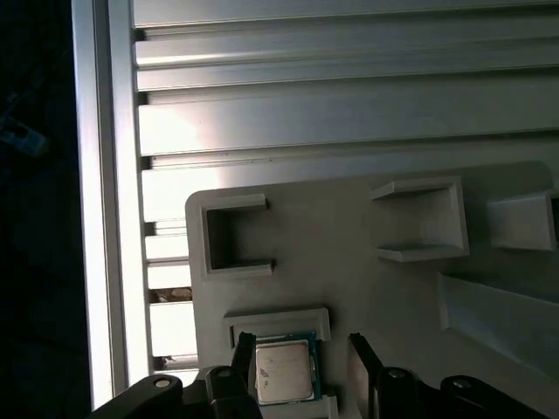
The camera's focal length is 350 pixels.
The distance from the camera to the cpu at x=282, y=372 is 7.3 inches.
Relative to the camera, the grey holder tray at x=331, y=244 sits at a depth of 7.9 inches.
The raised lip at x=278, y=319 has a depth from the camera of 7.4 inches.
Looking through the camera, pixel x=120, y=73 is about 8.3 inches away.
